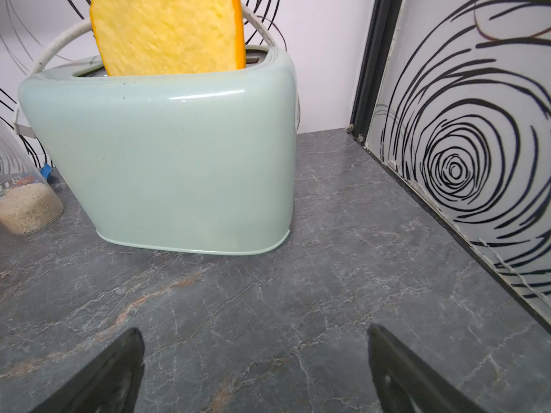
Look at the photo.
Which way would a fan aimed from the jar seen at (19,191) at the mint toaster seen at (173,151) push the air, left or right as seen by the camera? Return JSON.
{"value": "right"}
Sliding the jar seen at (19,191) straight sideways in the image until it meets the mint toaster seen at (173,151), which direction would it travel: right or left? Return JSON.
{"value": "right"}
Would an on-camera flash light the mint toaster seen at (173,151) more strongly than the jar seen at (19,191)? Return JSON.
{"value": "yes"}
